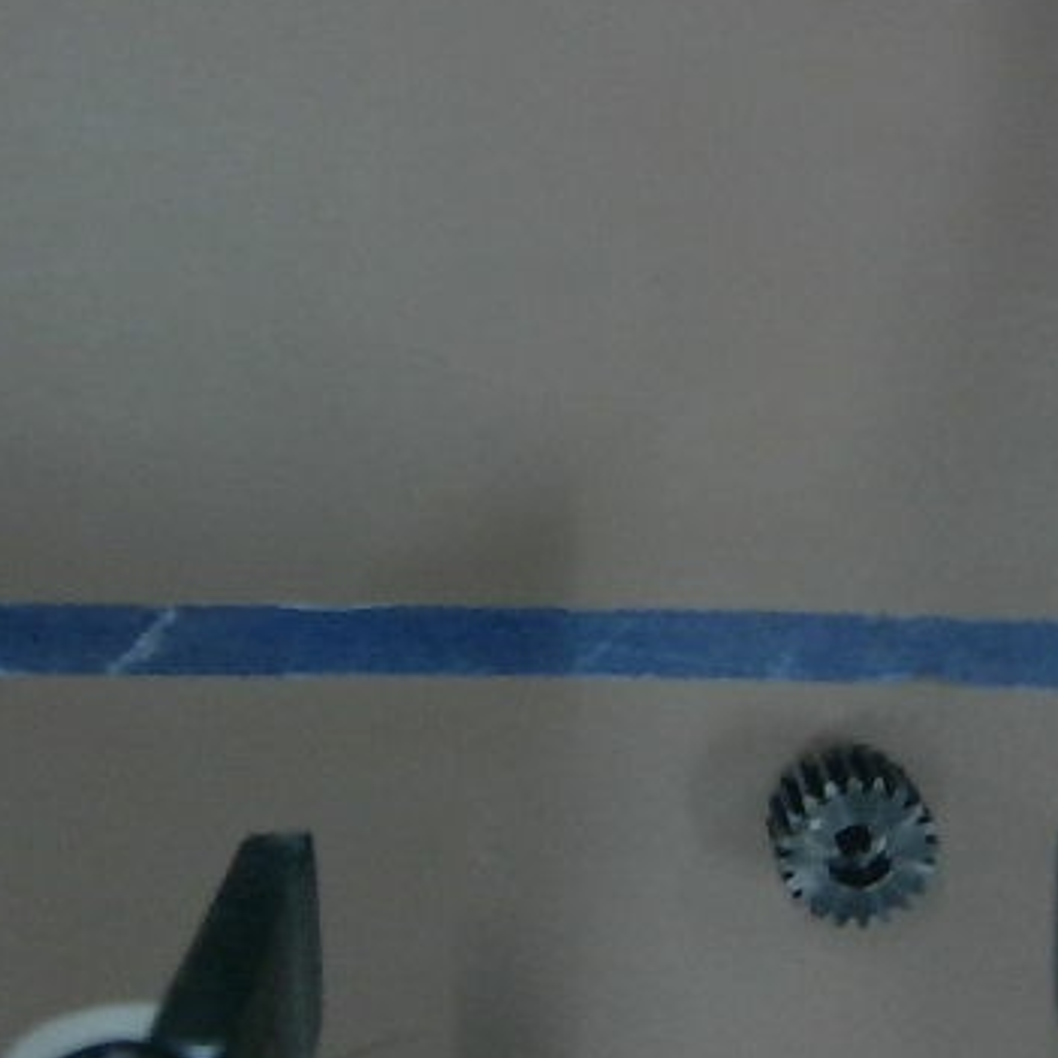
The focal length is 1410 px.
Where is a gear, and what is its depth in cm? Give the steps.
Position in the image: (854, 842)
Opposite edges: (828, 752), (877, 917)
Size in pixels = sqrt((877 - 828)^2 + (917 - 752)^2) = 172 px
Real size: about 2.6 cm
Distance = focal length * real size / size in pixels = 1410 * 2.6 / 172 = 21.3 cm
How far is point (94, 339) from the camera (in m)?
0.191
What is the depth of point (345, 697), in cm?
20.3
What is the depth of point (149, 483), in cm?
19.6
